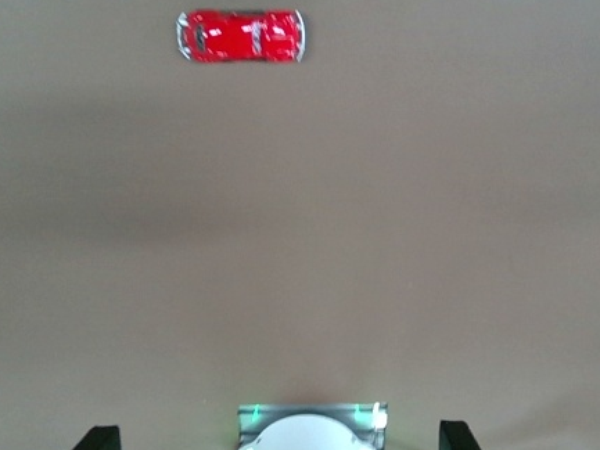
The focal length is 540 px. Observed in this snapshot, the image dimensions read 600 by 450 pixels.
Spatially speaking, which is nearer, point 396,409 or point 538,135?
point 538,135

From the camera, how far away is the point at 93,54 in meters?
0.52

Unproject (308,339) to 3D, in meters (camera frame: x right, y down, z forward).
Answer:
(0.011, 0.142, 0.662)

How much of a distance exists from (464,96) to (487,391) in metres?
0.39

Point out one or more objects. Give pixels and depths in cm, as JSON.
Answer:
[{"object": "red beetle toy", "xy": [241, 38], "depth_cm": 49.2}]

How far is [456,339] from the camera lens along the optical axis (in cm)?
65.8

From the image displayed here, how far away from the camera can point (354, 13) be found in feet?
1.65

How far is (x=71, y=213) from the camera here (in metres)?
0.59

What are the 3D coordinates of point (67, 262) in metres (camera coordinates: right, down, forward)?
(-0.265, 0.043, 0.617)

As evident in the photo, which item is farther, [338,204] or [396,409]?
[396,409]

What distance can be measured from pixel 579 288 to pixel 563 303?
26mm

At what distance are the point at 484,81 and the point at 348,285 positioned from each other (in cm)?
26.8

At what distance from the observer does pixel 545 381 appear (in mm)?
684

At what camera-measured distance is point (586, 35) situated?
50.5 cm

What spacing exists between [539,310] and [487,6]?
359 mm

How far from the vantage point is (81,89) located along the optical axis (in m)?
0.54

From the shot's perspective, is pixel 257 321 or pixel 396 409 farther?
pixel 396 409

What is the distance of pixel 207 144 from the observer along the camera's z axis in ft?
1.83
